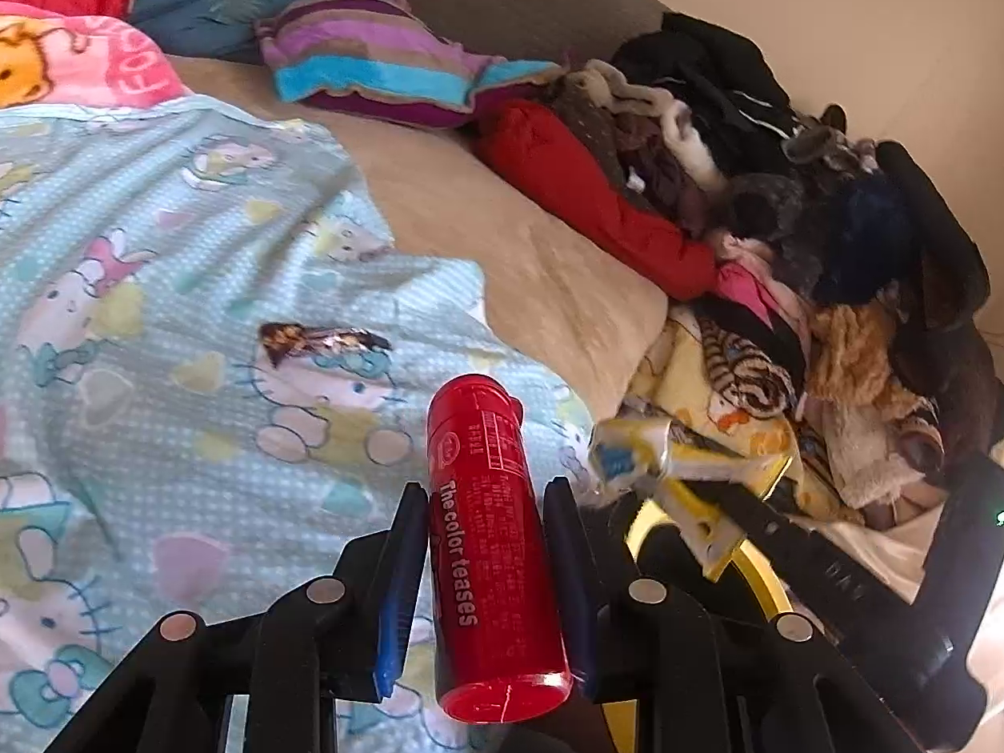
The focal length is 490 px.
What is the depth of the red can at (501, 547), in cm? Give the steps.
True span ≈ 2.4 cm
Edges: (431, 552), (545, 544)
Span in pixels = √((545 − 431)² + (552 − 544)²) = 114 px
Depth = focal length × true span ÷ span in pixels = 490 × 2.4 ÷ 114 = 10.3 cm
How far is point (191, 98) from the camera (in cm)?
36.8
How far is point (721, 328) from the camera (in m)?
0.86
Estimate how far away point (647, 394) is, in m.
0.88
